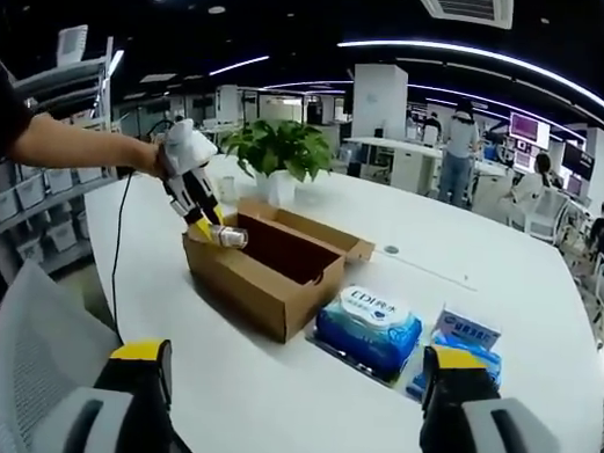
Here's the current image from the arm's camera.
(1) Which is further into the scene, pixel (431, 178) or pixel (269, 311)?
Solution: pixel (431, 178)
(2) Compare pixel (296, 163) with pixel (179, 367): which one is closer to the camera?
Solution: pixel (179, 367)
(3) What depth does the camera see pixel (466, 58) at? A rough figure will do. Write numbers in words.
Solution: three hundred fifteen centimetres
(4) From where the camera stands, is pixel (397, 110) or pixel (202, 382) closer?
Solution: pixel (202, 382)
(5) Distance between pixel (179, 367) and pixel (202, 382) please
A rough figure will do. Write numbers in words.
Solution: five centimetres
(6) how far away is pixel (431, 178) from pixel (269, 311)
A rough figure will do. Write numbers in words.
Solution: three hundred seventy-four centimetres
